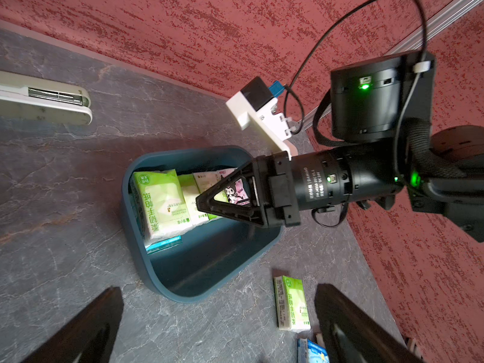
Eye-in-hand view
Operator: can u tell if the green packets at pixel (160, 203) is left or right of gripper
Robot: Left, I think.
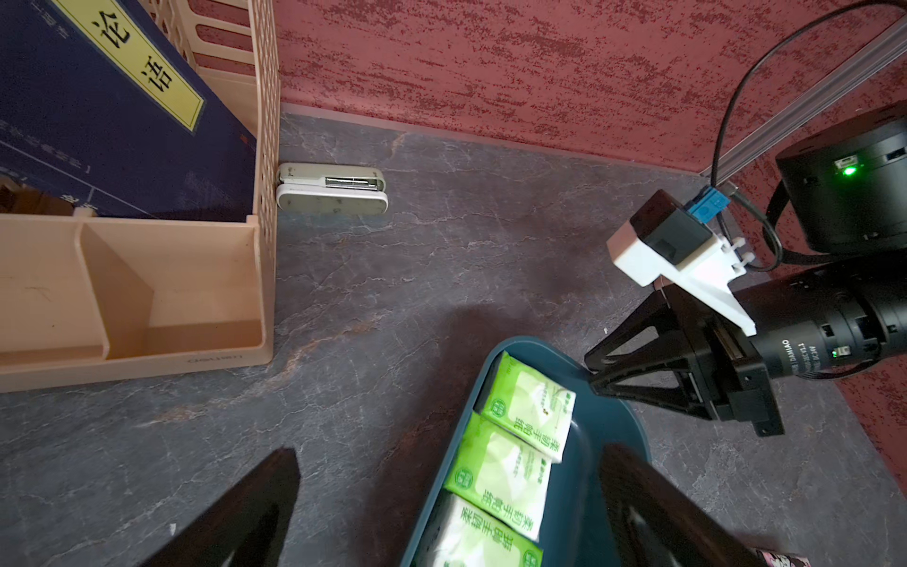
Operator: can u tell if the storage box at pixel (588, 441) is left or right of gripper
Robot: Right, I think.
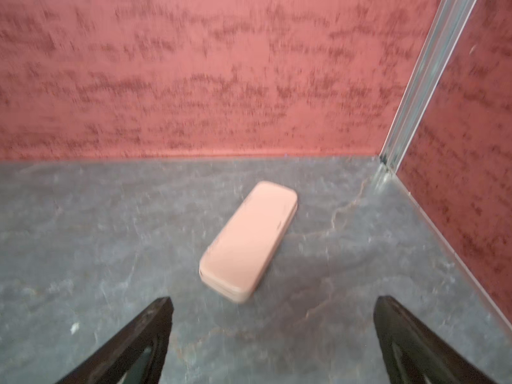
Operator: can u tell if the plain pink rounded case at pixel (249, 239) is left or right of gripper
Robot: Left, I think.
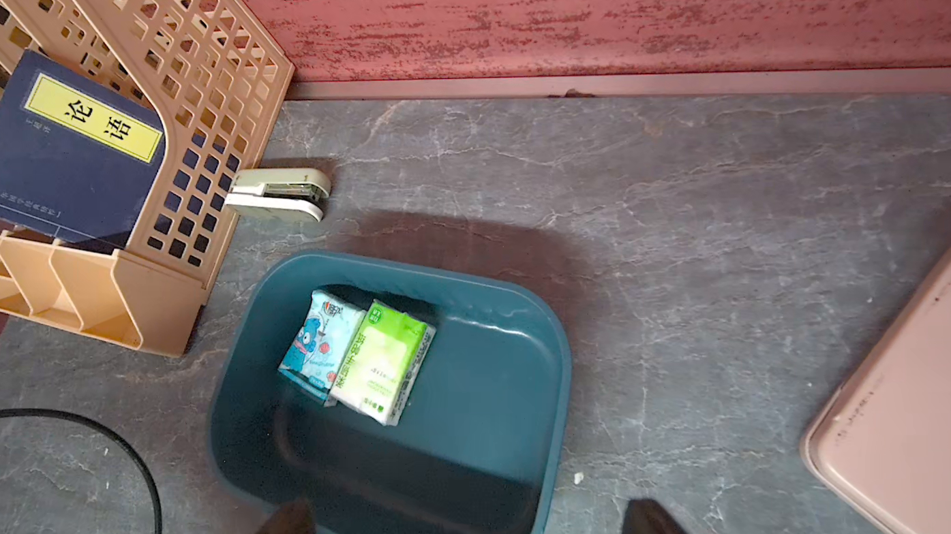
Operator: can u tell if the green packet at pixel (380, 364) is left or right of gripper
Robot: Left, I think.
